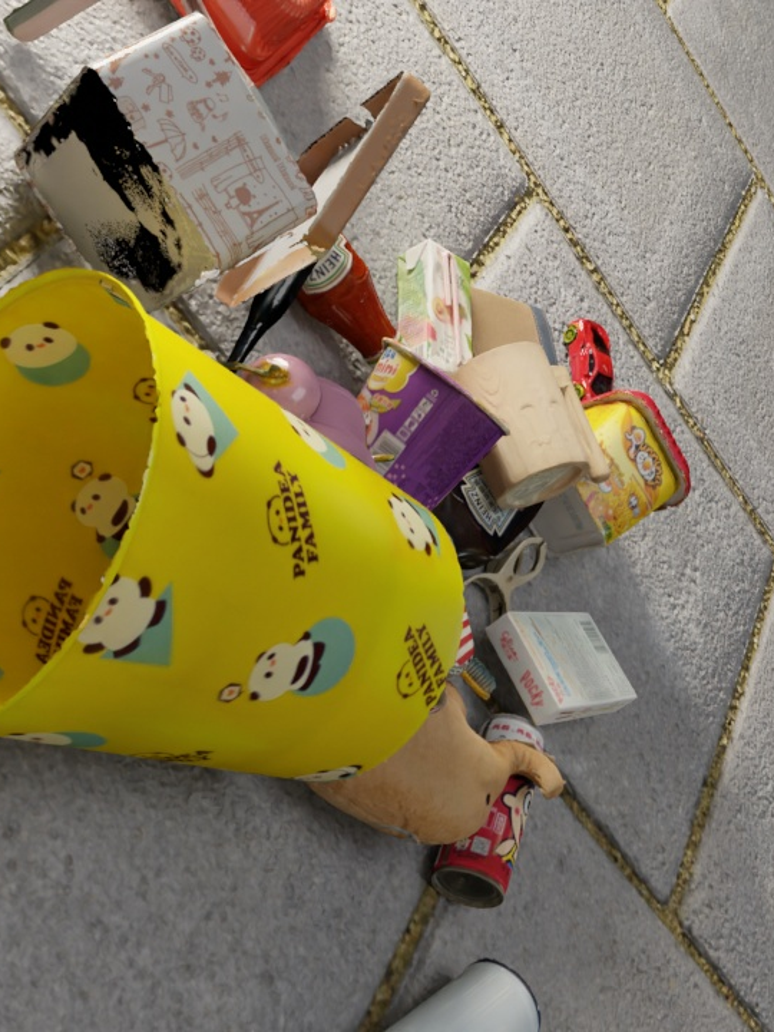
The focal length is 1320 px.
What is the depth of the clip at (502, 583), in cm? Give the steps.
Endpoints: (540, 537), (487, 632)
True size ≈ 8.7 cm
Apparent size = √((540 - 487)² + (632 - 537)²) = 109 px
Depth = focal length × true size / apparent size = 1320 × 8.7 / 109 = 105.4 cm
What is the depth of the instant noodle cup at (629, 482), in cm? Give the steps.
Endpoints: (531, 526), (676, 442)
True size ≈ 14.4 cm
Apparent size = √((676 - 531)² + (526 - 442)²) = 168 px
Depth = focal length × true size / apparent size = 1320 × 14.4 / 168 = 113.1 cm
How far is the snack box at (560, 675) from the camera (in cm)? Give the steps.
Endpoints: (530, 611), (587, 717)
True size ≈ 9.6 cm
Apparent size = √((587 - 530)² + (717 - 611)²) = 120 px
Depth = focal length × true size / apparent size = 1320 × 9.6 / 120 = 105.6 cm
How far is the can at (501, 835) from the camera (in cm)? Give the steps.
Endpoints: (528, 719), (458, 904)
True size ≈ 14.2 cm
Apparent size = √((528 - 458)² + (904 - 719)²) = 198 px
Depth = focal length × true size / apparent size = 1320 × 14.2 / 198 = 94.7 cm
